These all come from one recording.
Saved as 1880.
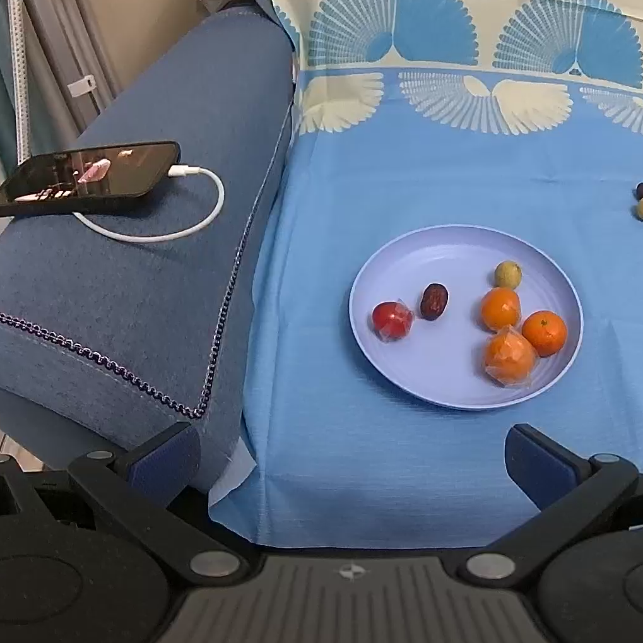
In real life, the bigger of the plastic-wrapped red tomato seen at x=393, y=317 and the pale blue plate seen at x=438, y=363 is the pale blue plate.
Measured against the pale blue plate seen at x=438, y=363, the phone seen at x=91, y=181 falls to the left in the image.
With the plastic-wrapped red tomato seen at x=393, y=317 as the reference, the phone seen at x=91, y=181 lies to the left in the picture.
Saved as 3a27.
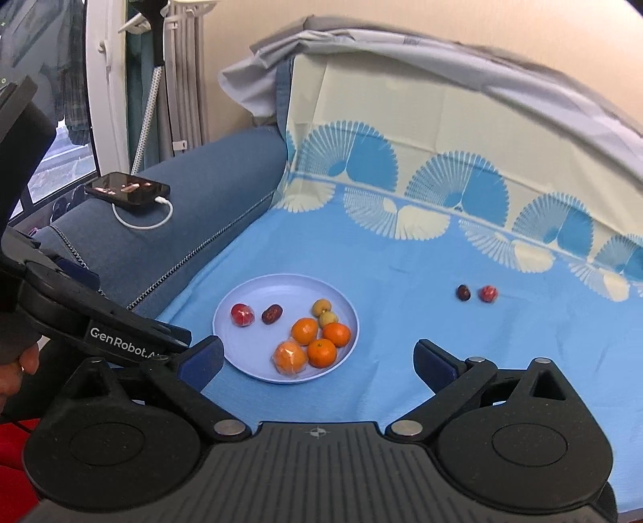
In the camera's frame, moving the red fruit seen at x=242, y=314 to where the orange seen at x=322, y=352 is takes 11.1 cm to the right, 3.9 cm down and 4.4 cm back.
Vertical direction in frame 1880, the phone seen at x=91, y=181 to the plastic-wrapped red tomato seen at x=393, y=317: down.
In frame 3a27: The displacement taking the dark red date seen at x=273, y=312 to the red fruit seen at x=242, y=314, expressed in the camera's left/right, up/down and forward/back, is 4.2 cm to the left, 0.1 cm down and 1.7 cm back.
